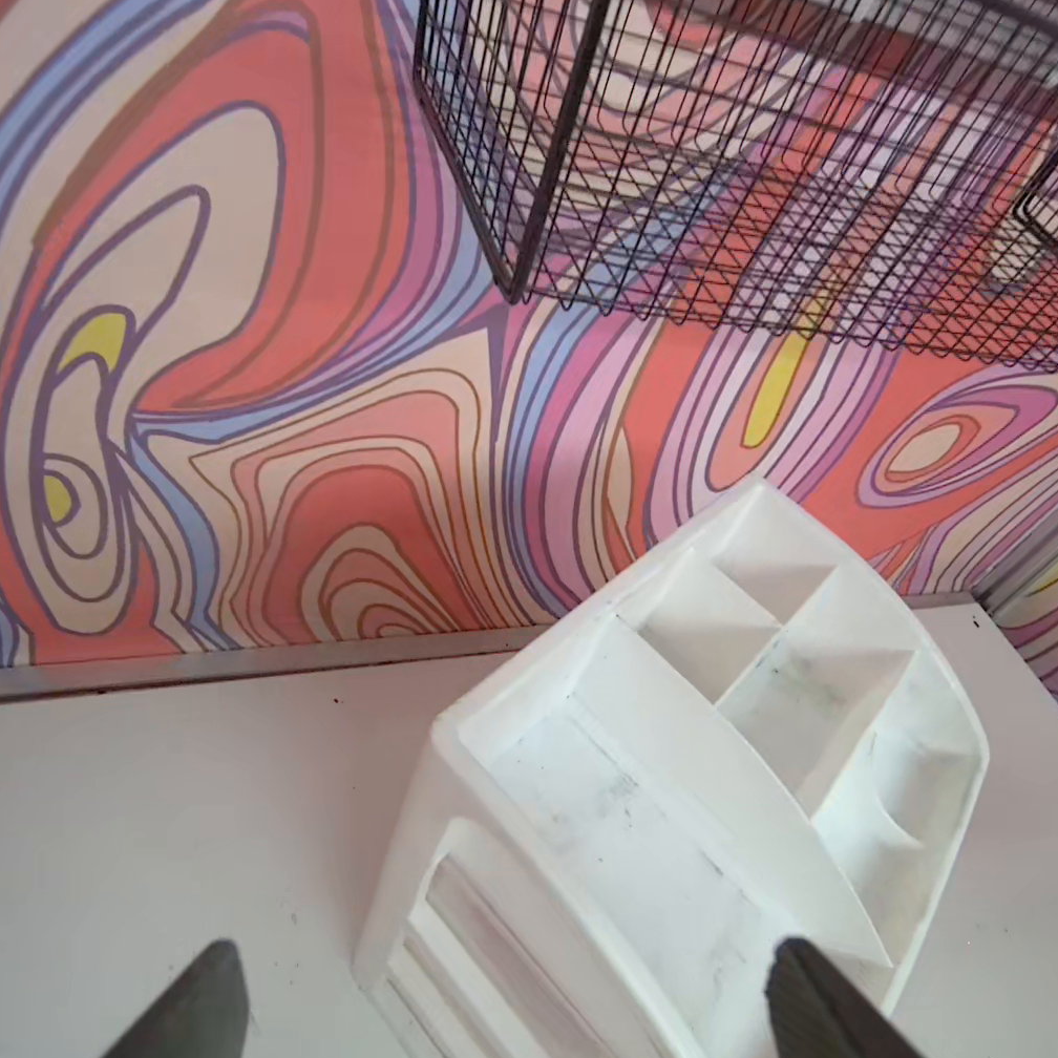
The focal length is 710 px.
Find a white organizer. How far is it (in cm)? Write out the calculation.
Position in the image: (702, 784)
Edge pixels: (423, 754), (908, 968)
Span in pixels = √((908 − 423)² + (968 − 754)²) = 530 px
True span ≈ 19.8 cm
Depth = focal length × true span / span in pixels = 710 × 19.8 / 530 = 26.5 cm
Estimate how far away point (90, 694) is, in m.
0.491
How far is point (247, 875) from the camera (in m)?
0.432
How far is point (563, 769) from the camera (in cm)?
29.6
